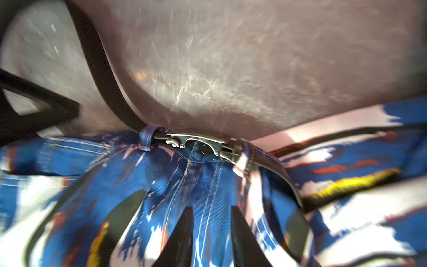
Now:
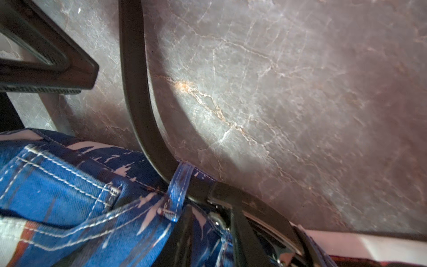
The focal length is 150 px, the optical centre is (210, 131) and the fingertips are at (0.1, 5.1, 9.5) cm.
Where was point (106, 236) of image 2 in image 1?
[105, 161]
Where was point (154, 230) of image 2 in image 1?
[133, 156]
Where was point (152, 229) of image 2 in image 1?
[132, 156]
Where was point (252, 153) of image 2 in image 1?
[199, 102]
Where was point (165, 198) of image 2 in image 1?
[139, 141]
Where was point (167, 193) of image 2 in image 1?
[139, 137]
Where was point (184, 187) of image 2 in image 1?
[149, 132]
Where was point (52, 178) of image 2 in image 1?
[69, 149]
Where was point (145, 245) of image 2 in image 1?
[130, 165]
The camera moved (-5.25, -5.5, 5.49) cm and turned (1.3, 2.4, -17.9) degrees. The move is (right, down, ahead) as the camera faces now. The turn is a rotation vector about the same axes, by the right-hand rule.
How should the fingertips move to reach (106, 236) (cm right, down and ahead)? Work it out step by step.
In image 1: (105, 161)
Lens distortion: small
Corrected for the turn = (105, 161) rotated by (-1.3, -2.4, 17.9) degrees = (90, 130)
Disparity in y = 130 - 236 = -106 px
Pixels from centre = 130 - 131 = -1 px
Depth = (focal length * move down - pixels from centre * move ahead) / disparity = (150 * (-5.5) - (-1) * 5.49) / (-106) = (-825 - (-5.49)) / (-106) = -819.51 / (-106) = 7.7 cm
Right of the camera ~ -5.4 cm
Down from the camera ~ 5.1 cm
Offset = (right, down, depth) - fingertips = (-5.4, 5.1, 7.7) - (0.1, 5.1, 9.5) = (-5.5, 0.0, -1.8) cm
Would the fingertips close on that exact spot? no
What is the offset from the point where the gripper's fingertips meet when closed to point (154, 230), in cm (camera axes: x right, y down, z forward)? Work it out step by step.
In image 1: (133, 156)
Lens distortion: small
Corrected for the turn = (133, 156) rotated by (-1.3, -2.4, 17.9) degrees = (120, 134)
Disparity in y = 134 - 230 = -96 px
Pixels from centre = 134 - 131 = 3 px
Depth = (focal length * move down - pixels from centre * move ahead) / disparity = (150 * (-5.5) - 3 * 5.49) / (-96) = (-825 - 16.47) / (-96) = -841.47 / (-96) = 8.8 cm
Right of the camera ~ -3.3 cm
Down from the camera ~ 5.4 cm
Offset = (right, down, depth) - fingertips = (-3.3, 5.4, 8.8) - (0.1, 5.1, 9.5) = (-3.4, 0.3, -0.7) cm
Would the fingertips close on that exact spot? maybe
